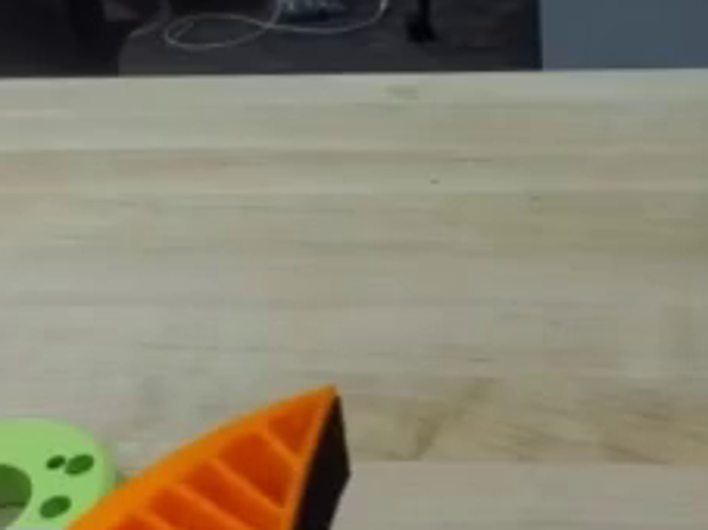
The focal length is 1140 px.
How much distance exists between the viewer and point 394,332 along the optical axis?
1.556ft

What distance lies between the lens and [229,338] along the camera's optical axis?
490mm

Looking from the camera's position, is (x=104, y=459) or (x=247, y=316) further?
(x=247, y=316)

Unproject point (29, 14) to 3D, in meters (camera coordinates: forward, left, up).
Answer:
(1.328, 0.335, 0.265)

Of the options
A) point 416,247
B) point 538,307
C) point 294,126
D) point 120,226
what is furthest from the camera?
point 294,126

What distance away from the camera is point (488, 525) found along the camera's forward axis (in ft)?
1.242

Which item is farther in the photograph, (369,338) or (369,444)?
(369,338)

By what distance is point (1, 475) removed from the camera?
0.418 meters

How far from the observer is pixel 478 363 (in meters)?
0.450

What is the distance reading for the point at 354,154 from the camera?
60.5 centimetres

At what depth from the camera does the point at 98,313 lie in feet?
1.708

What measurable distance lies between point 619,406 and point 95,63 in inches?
43.62

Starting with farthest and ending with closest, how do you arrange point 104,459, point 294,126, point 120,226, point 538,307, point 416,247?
point 294,126, point 120,226, point 416,247, point 538,307, point 104,459

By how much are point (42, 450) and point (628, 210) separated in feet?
0.887

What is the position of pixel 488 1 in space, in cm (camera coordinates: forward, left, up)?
(303.0, -35.5, 69.0)

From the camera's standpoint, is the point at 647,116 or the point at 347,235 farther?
the point at 647,116

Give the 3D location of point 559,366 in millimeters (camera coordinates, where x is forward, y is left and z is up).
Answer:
(440, -80, -40)

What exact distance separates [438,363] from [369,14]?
2.728 m

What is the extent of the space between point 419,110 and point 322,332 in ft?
0.641

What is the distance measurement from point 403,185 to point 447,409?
0.556 feet

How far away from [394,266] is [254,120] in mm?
173

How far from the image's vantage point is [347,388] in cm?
45.1

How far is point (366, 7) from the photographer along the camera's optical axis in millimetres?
3115
